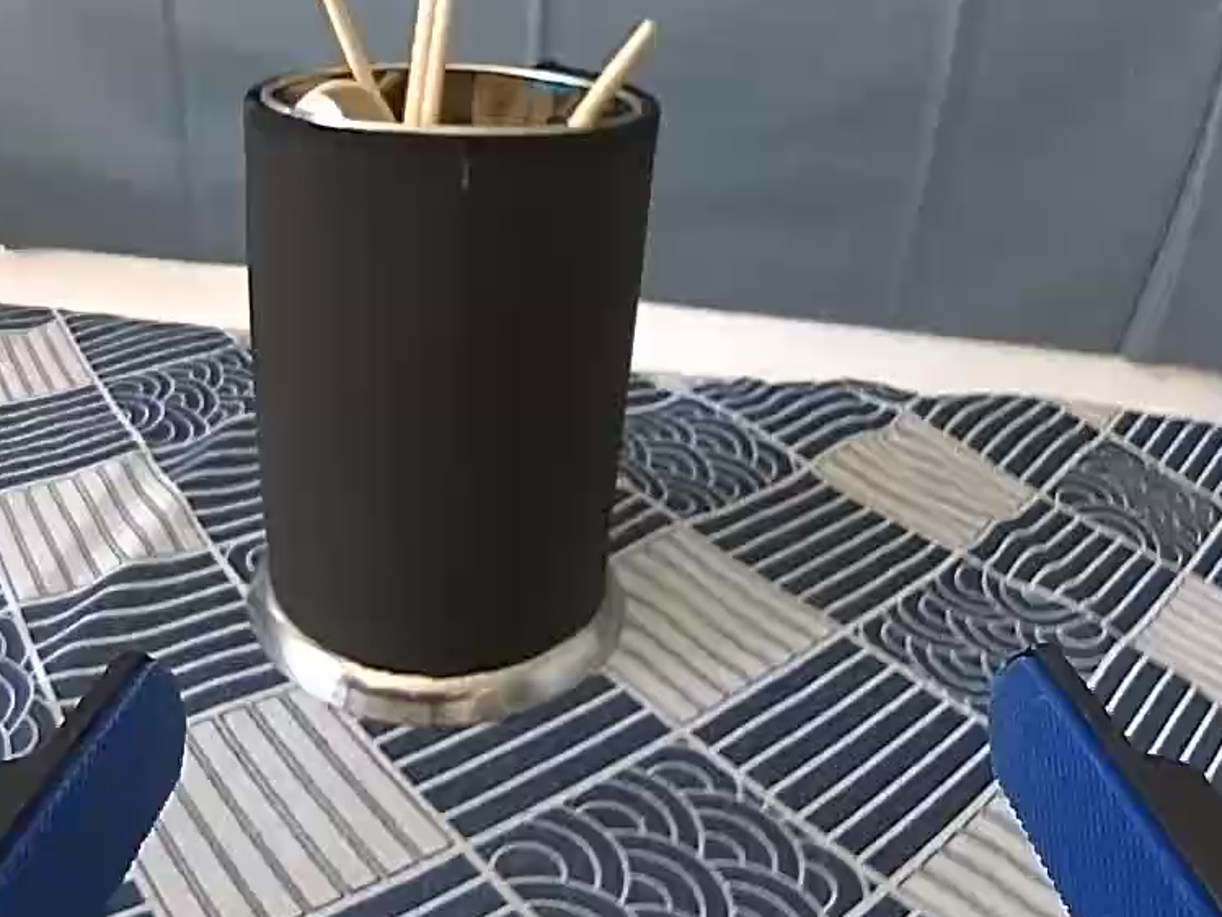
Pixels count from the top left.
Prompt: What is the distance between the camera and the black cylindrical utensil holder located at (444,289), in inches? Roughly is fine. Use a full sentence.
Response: Measured from the camera, the black cylindrical utensil holder located at (444,289) is 9in away.

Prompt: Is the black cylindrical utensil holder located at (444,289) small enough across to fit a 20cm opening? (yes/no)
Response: yes

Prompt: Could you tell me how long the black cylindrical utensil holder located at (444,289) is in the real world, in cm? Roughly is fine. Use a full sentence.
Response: In the real world, the longest dimension of the black cylindrical utensil holder located at (444,289) is about 19cm.

